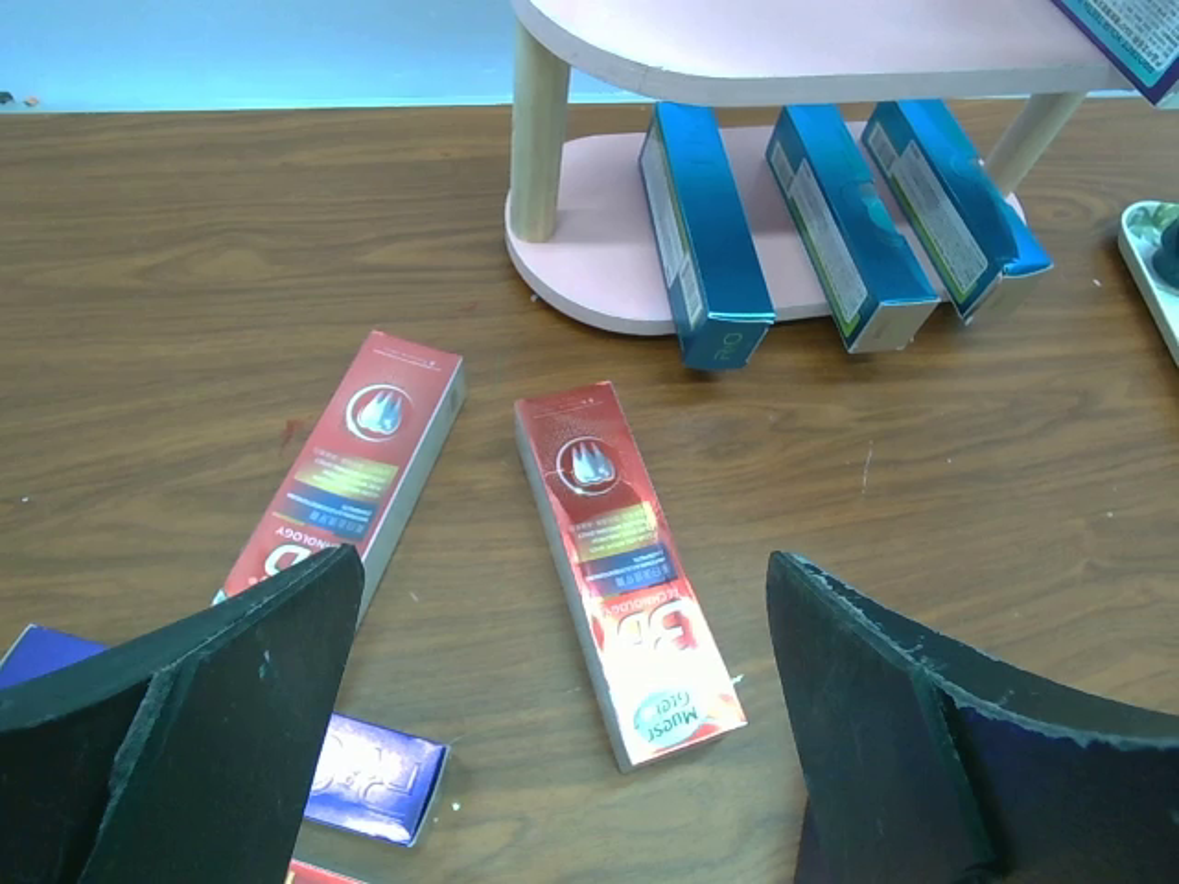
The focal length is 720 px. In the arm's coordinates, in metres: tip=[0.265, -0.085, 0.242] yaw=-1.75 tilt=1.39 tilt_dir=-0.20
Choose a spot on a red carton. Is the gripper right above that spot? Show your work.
Red carton: at (656, 667)
Where the gripper would land: (533, 745)
Error right in the picture ≈ 0.054 m
Error up in the picture ≈ 0.028 m
Picture right, in the arm's axes = (cos(yaw), sin(yaw)) = (cos(-1.75), sin(-1.75)) = (-0.178, -0.984)
Picture up, in the arm's axes = (-sin(yaw), cos(yaw)) = (0.984, -0.178)
Move = error right × picture right + error up × picture up = 0.054 × (-0.178, -0.984) + 0.028 × (0.984, -0.178) = (0.018, -0.058) m
Target = tip + move = (0.265, -0.085) + (0.018, -0.058) = (0.283, -0.143) m
Distance to move = √(0.018² + (-0.058)²) = 0.061 m
Lined up (within 0.02 m)? 0.061 ≥ 0.02, so no
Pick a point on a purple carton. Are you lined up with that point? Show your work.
Purple carton: at (378, 774)
Where the gripper would land: (533, 745)
Error right in the picture ≈ -0.064 m
Error up in the picture ≈ -0.020 m
Picture right, in the arm's axes = (cos(yaw), sin(yaw)) = (cos(-1.75), sin(-1.75)) = (-0.178, -0.984)
Picture up, in the arm's axes = (-sin(yaw), cos(yaw)) = (0.984, -0.178)
Move = error right × picture right + error up × picture up = -0.064 × (-0.178, -0.984) + (-0.020) × (0.984, -0.178) = (-0.008, 0.067) m
Target = tip + move = (0.265, -0.085) + (-0.008, 0.067) = (0.257, -0.018) m
Distance to move = √((-0.008)² + 0.067²) = 0.067 m
Lined up (within 0.02 m)? 0.067 ≥ 0.02, so no
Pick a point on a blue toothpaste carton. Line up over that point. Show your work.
Blue toothpaste carton: at (723, 308)
Where the gripper would land: (533, 745)
Error right in the picture ≈ 0.093 m
Error up in the picture ≈ 0.215 m
Picture right, in the arm's axes = (cos(yaw), sin(yaw)) = (cos(-1.75), sin(-1.75)) = (-0.178, -0.984)
Picture up, in the arm's axes = (-sin(yaw), cos(yaw)) = (0.984, -0.178)
Move = error right × picture right + error up × picture up = 0.093 × (-0.178, -0.984) + 0.215 × (0.984, -0.178) = (0.195, -0.130) m
Target = tip + move = (0.265, -0.085) + (0.195, -0.130) = (0.460, -0.215) m
Distance to move = √(0.195² + (-0.130)²) = 0.234 m
Lined up already (within 0.02 m)? 0.234 ≥ 0.02, so no
